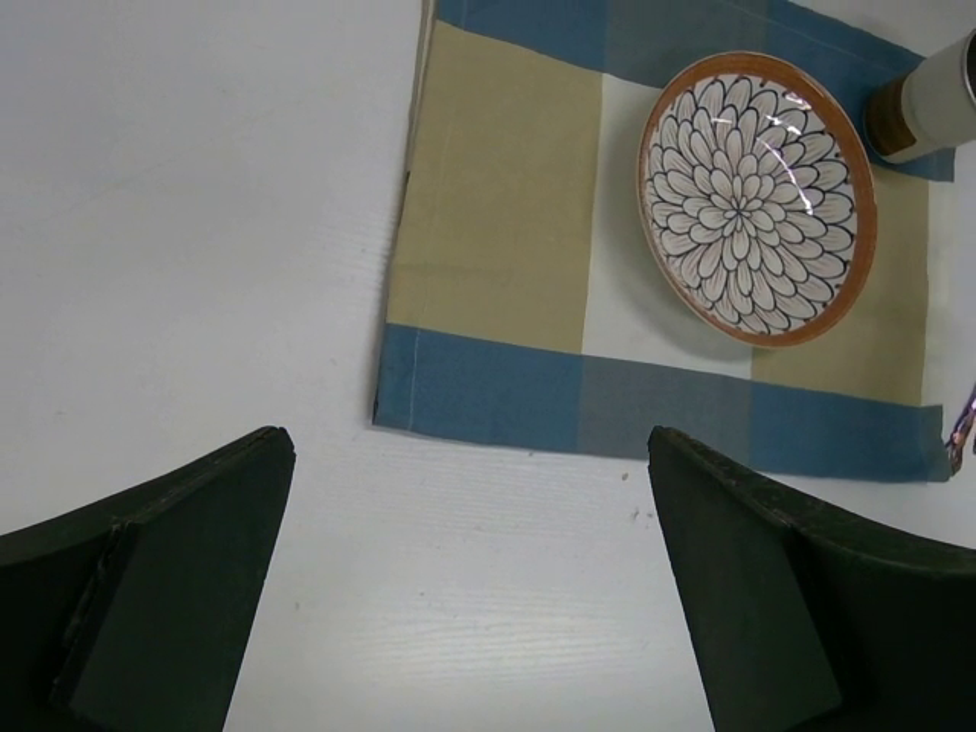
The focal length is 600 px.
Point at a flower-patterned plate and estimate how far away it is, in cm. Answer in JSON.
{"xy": [757, 189], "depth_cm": 43.7}
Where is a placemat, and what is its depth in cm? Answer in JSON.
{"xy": [537, 334], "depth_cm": 38.2}
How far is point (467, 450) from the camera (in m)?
0.367
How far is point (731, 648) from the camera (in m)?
0.102
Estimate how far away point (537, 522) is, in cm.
37.9
